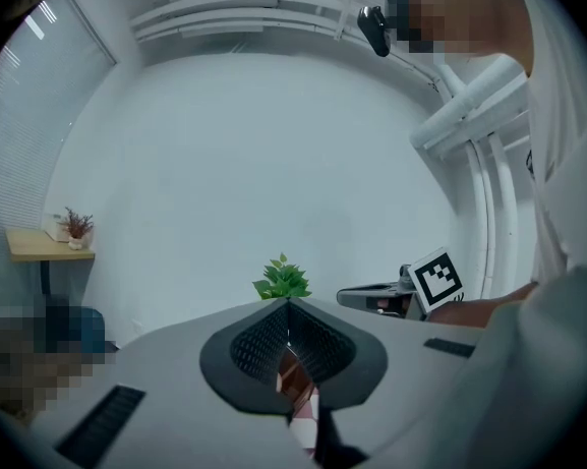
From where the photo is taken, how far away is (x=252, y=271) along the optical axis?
0.71 metres

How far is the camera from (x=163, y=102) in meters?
0.67

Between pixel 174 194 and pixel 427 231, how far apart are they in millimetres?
1577

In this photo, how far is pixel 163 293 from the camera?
643mm

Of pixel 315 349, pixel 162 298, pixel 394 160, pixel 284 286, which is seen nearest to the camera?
pixel 315 349

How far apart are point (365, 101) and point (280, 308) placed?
142.5 centimetres

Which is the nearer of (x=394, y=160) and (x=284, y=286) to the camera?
(x=284, y=286)

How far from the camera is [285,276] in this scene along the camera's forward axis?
0.62m

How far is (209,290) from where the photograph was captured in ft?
2.23

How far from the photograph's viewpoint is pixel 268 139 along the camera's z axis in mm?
754

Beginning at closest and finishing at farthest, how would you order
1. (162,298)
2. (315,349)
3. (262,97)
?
(315,349), (162,298), (262,97)

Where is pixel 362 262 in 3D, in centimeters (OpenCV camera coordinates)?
(37.1, 15.5, 78.8)

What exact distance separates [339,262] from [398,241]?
0.41 metres

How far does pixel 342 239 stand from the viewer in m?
0.78

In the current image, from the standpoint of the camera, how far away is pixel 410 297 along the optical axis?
17.6 centimetres

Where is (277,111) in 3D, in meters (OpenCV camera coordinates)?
(-0.093, -0.750, 0.772)

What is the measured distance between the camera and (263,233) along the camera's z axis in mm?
728

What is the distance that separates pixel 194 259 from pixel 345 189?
865 mm

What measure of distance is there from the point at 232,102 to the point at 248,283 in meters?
1.09

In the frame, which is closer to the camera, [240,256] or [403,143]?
[240,256]

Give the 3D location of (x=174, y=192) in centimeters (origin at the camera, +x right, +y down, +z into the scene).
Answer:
(-63.6, -21.7, 67.5)

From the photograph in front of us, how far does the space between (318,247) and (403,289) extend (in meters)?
0.57

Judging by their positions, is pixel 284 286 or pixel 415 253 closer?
pixel 284 286
